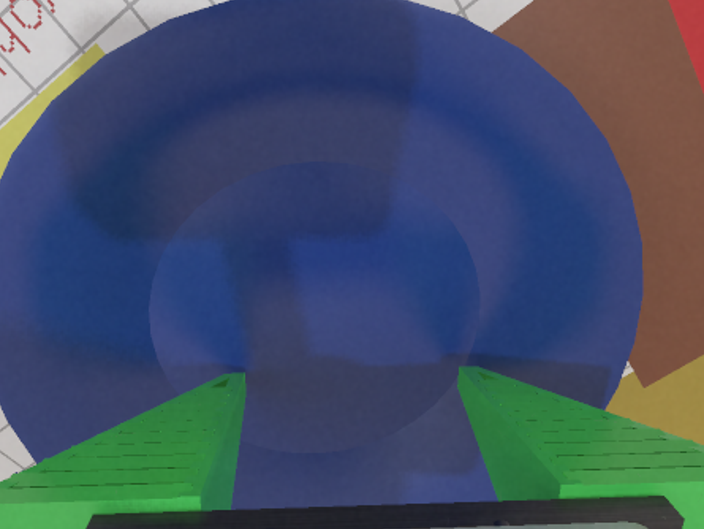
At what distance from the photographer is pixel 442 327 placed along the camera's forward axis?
0.146m

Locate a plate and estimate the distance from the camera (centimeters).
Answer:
[309,244], 13.2 centimeters

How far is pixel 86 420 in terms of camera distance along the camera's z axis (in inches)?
5.24

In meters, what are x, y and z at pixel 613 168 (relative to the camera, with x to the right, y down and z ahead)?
(0.054, -0.020, 0.118)

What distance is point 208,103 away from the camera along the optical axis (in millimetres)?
108

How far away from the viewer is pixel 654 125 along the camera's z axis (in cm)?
13.6

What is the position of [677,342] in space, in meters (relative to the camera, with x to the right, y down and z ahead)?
(0.093, 0.023, 0.162)

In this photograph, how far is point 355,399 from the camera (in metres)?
0.152

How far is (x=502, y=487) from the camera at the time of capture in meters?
0.112

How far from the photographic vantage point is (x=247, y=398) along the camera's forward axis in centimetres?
14.8

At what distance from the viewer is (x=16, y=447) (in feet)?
0.492
